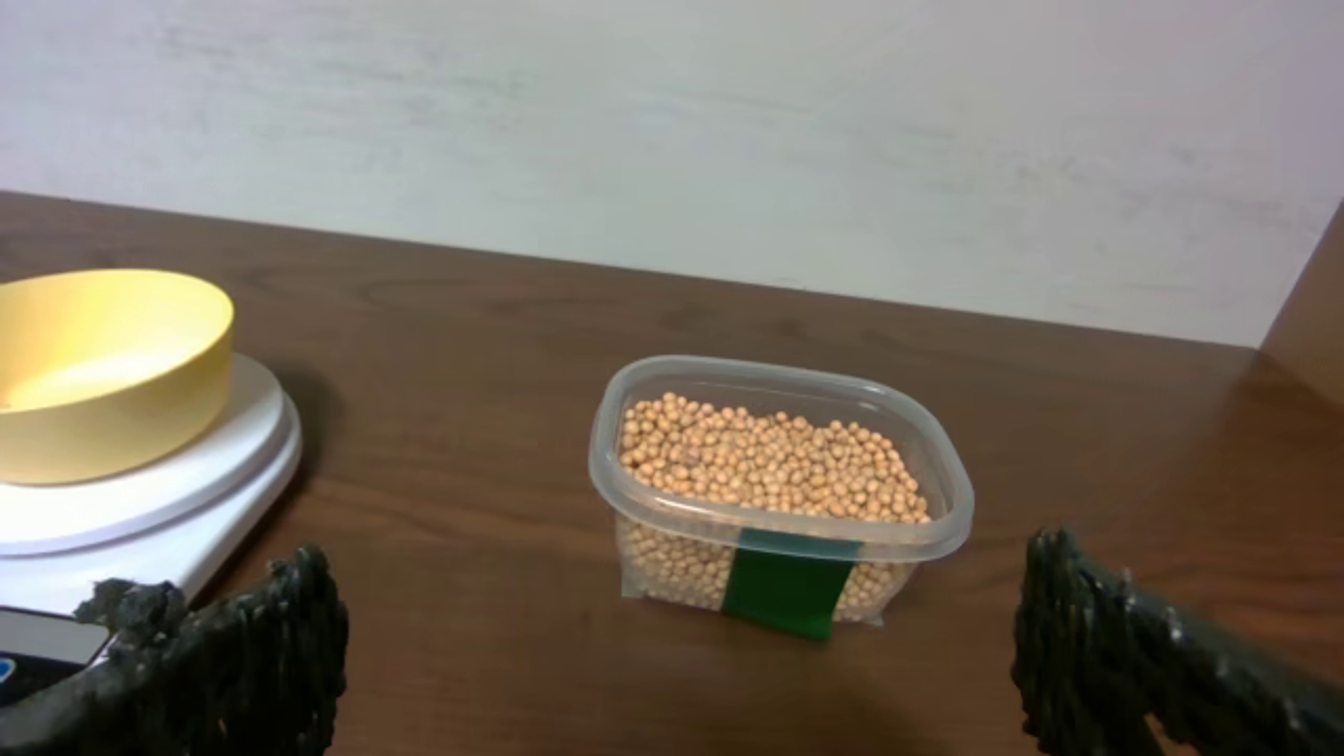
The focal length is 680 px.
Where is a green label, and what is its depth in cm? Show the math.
Location: (786, 586)
Opposite edges: (734, 565), (840, 592)
Span in pixels = sqrt((840 - 734)^2 + (592 - 565)^2) = 109 px
Physical span: about 4.5 cm
Depth = focal length * physical span / span in pixels = 680 * 4.5 / 109 = 28.1 cm
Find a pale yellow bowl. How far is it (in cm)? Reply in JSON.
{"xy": [114, 334], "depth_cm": 32.3}
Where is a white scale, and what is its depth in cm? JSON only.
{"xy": [148, 526], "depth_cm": 26.7}
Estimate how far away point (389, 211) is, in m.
0.594
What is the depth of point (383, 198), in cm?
58.9
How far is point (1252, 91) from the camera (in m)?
0.543
